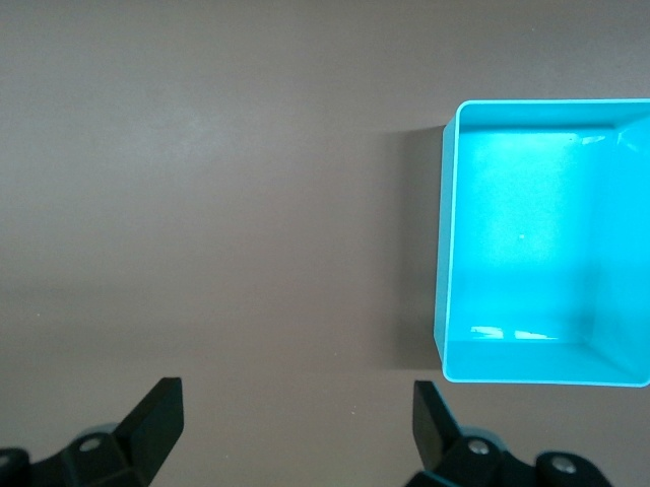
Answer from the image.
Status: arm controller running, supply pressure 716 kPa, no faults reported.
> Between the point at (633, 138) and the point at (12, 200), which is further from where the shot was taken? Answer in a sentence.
Measured from the camera, the farther of the point at (12, 200) and the point at (633, 138) is the point at (12, 200).
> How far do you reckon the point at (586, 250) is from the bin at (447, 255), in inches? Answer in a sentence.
The distance of the point at (586, 250) from the bin at (447, 255) is about 8.5 inches.
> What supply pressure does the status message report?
The reported supply pressure is 716 kPa.
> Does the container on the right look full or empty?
Empty
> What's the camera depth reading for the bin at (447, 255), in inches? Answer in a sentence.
The distance between the camera and the bin at (447, 255) comes out to 18.4 inches.
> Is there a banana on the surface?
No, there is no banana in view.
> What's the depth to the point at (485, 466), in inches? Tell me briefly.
The depth of the point at (485, 466) is 3.8 inches.
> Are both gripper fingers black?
Yes, both gripper fingers are black.
